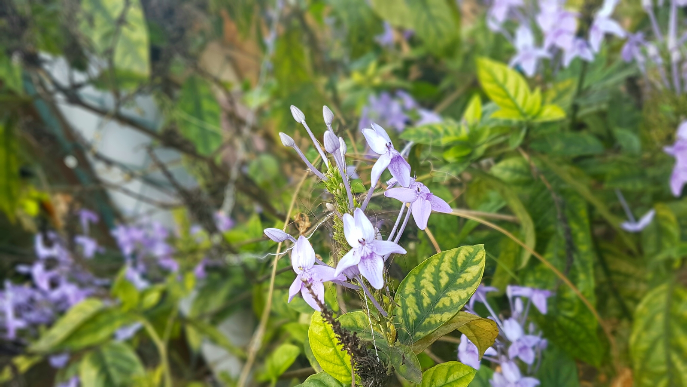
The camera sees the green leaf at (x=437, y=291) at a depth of 24 cm.
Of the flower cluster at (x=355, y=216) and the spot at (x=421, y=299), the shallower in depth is the flower cluster at (x=355, y=216).
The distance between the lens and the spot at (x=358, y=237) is 20 cm.
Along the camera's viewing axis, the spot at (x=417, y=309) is 24 cm out.
